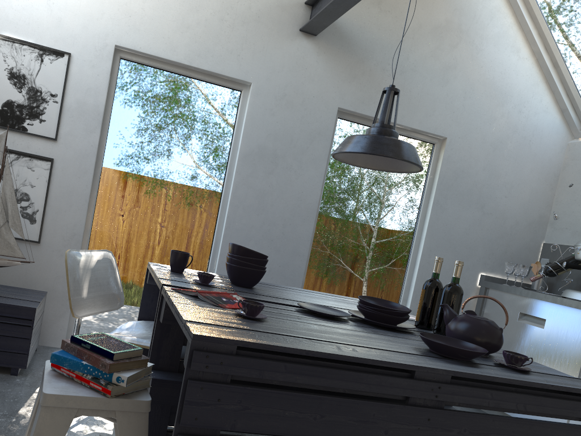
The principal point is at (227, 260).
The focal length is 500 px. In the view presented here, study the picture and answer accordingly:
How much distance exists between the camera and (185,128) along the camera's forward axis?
11.9 ft

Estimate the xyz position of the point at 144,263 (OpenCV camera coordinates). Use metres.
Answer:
(-0.62, 0.02, 3.66)

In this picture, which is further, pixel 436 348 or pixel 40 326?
pixel 40 326

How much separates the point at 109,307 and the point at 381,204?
2417mm

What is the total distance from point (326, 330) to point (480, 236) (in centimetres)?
302

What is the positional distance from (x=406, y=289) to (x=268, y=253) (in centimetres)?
128

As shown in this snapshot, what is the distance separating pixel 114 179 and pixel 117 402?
7.51ft

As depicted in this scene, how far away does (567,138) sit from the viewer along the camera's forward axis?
428cm

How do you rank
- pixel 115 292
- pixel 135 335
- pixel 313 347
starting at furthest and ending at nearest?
pixel 115 292 → pixel 135 335 → pixel 313 347

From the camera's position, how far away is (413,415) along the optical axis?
1.49 m

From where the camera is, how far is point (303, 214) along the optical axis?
381 centimetres

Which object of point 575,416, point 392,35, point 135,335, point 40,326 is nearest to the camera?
point 575,416

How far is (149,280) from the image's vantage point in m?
2.76

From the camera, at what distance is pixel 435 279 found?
233 centimetres

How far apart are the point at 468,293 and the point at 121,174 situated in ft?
9.92

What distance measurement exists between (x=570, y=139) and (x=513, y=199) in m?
0.75

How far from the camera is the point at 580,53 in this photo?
153 inches

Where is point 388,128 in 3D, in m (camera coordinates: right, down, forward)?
(0.75, -0.61, 2.29)

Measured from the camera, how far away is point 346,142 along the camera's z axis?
2.30 metres

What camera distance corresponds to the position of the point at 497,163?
4151 millimetres

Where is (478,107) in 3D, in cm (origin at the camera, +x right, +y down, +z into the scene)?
(205, -125, 405)

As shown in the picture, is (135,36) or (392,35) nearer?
(135,36)

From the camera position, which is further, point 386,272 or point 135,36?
point 386,272
